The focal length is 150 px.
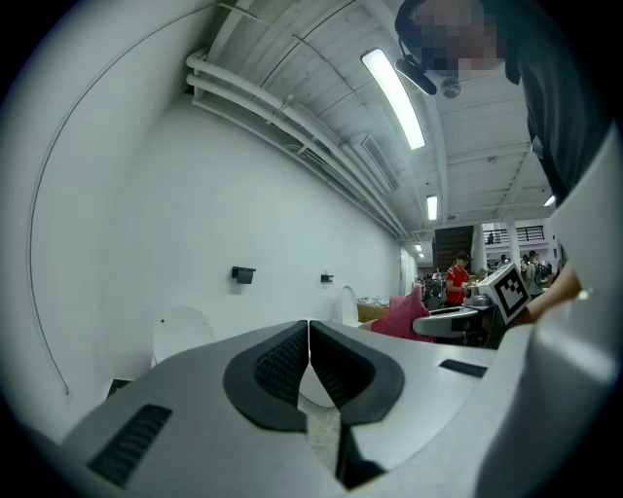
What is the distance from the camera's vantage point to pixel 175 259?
83.4 cm

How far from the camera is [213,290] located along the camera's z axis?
1.01 metres

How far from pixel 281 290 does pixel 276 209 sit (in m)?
0.83

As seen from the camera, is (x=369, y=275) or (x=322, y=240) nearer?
(x=322, y=240)

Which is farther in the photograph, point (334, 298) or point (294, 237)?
point (334, 298)

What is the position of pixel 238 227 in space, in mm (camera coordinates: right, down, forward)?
(-600, -186, 1190)

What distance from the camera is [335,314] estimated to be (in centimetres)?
199.1

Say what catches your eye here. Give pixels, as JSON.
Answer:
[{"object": "open toilet", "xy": [180, 332]}]

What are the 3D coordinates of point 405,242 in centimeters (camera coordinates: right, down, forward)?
(332.9, -20.6, 452.7)

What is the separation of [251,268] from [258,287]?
221mm

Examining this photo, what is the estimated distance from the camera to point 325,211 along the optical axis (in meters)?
2.01

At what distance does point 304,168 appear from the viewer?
179.0cm

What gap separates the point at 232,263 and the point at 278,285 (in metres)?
0.51

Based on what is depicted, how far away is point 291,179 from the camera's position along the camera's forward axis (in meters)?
1.63

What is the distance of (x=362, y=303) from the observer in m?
2.24

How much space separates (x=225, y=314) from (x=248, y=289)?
0.947ft

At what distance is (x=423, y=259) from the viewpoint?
4.47 meters

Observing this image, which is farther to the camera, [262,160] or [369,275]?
[369,275]
